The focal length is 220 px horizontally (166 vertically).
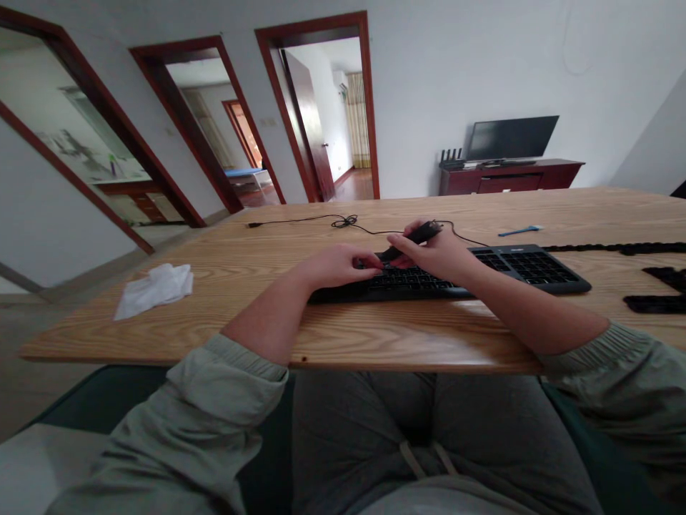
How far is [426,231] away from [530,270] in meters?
0.222

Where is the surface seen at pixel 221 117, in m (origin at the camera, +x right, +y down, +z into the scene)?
(-2.683, -4.132, 5.141)

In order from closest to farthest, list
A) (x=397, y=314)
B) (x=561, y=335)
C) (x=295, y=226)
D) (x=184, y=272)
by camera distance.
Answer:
1. (x=561, y=335)
2. (x=397, y=314)
3. (x=184, y=272)
4. (x=295, y=226)

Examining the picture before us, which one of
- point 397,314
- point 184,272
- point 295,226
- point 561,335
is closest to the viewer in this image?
point 561,335

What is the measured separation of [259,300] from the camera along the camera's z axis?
0.907 feet

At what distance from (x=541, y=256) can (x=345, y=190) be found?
4645mm

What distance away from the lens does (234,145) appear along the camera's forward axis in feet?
17.842

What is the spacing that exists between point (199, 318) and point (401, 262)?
0.328 metres

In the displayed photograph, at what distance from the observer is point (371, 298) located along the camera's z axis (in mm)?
344

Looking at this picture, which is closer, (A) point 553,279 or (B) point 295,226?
(A) point 553,279

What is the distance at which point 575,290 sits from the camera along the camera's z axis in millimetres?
290

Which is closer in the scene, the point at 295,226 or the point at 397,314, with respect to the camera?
the point at 397,314

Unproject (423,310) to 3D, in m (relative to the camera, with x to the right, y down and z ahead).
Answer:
(0.114, 0.099, 0.303)

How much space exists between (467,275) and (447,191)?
2.308 m

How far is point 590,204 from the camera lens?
21.65 inches

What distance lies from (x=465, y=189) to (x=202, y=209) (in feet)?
9.829

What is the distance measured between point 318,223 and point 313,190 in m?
2.399

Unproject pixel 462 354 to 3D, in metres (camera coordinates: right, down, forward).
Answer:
(0.137, 0.146, 0.243)

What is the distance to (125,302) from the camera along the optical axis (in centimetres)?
42.6

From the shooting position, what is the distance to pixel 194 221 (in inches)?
107.54

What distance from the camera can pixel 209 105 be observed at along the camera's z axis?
4.871 m

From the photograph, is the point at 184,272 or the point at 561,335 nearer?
the point at 561,335

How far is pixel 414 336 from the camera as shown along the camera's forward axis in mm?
270
